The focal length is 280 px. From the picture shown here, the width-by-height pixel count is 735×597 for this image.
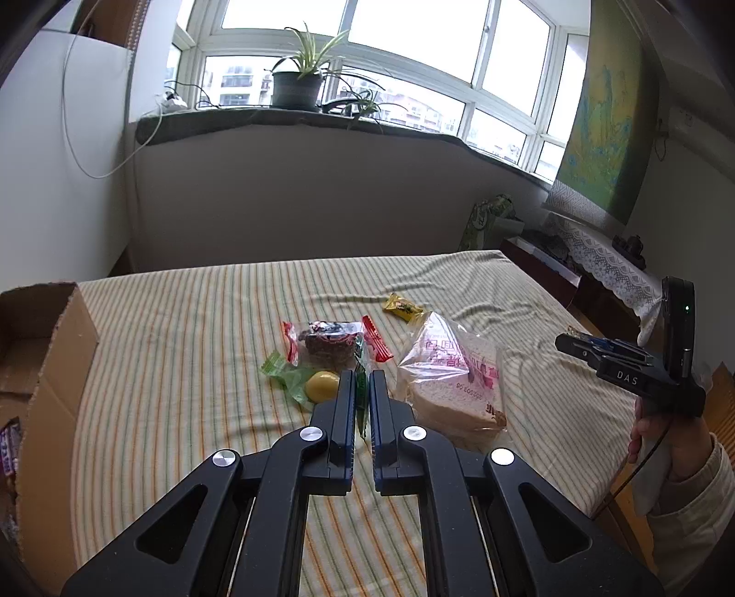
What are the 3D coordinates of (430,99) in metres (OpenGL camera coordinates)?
(0.403, 1.218, -1.312)

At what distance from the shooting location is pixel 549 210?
40.21 inches

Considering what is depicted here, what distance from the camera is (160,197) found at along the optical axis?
53.7 centimetres

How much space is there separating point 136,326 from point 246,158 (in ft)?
1.72

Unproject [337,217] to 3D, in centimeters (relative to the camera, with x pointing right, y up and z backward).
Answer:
(-6.8, 24.3, -76.0)

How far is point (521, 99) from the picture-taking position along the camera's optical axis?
1.41m

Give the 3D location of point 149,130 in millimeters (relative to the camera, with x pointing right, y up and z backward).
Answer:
(-495, 407, -420)

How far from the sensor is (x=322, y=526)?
0.13m

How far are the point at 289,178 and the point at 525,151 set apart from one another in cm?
203.4

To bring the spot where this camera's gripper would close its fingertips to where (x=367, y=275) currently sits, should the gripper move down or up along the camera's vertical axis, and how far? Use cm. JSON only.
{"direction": "up", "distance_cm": 7.2}

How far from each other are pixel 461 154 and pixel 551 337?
2.261 ft

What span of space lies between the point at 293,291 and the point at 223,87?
4.374 ft

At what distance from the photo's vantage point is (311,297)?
29.9 cm

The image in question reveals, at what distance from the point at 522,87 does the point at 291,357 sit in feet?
7.60

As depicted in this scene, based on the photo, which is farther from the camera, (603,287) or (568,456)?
(603,287)

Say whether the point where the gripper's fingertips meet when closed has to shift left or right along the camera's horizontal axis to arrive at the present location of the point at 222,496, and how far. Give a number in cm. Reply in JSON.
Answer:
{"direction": "left", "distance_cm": 3.2}

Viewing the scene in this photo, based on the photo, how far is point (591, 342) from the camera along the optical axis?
194 millimetres

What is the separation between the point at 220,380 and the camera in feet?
0.64

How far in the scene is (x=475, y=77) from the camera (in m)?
1.24

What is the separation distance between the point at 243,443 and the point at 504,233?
101.6cm

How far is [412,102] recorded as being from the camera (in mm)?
1300

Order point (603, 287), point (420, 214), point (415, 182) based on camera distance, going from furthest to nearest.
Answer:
point (603, 287)
point (420, 214)
point (415, 182)

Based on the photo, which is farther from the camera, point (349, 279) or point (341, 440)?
point (349, 279)

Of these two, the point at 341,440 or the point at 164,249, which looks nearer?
the point at 341,440

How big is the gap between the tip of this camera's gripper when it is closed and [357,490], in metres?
0.08

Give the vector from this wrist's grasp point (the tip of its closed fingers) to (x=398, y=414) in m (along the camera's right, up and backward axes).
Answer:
(0.013, -0.002, 0.041)

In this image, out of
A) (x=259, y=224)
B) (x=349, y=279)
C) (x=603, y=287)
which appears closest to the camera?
(x=349, y=279)
